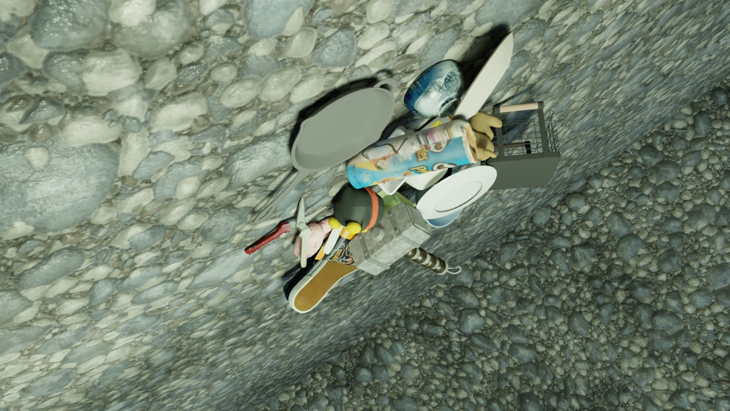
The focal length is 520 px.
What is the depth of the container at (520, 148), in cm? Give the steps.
Edges: (523, 103), (523, 187)
Physical span ≈ 20.4 cm
Span in the image = 187 − 103 = 84 px
Distance from the camera = focal length × physical span / span in the image = 520 × 20.4 / 84 = 126.3 cm
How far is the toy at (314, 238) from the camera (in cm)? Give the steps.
Edges: (332, 217), (295, 255)
Physical span ≈ 11.7 cm
Span in the image = √((332 − 295)² + (255 − 217)²) = 53 px
Distance from the camera = focal length × physical span / span in the image = 520 × 11.7 / 53 = 114.8 cm
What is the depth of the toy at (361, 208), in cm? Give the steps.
Edges: (333, 208), (384, 208)
Physical span ≈ 10.7 cm
Span in the image = 384 − 333 = 51 px
Distance from the camera = focal length × physical span / span in the image = 520 × 10.7 / 51 = 109.1 cm
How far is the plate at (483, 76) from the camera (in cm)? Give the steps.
Edges: (512, 33), (453, 118)
Physical span ≈ 18.2 cm
Span in the image = √((512 − 453)² + (118 − 33)²) = 103 px
Distance from the camera = focal length × physical span / span in the image = 520 × 18.2 / 103 = 91.9 cm
